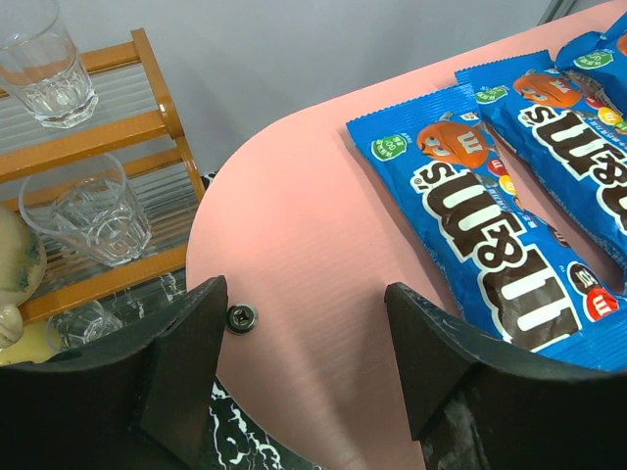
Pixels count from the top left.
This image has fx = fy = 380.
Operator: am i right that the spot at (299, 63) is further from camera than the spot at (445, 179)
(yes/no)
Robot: Yes
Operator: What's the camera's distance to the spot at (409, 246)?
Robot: 0.165 metres
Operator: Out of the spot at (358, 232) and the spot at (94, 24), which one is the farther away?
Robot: The spot at (94, 24)
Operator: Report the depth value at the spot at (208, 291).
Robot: 0.121 metres
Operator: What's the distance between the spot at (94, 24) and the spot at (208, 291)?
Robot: 0.364 metres
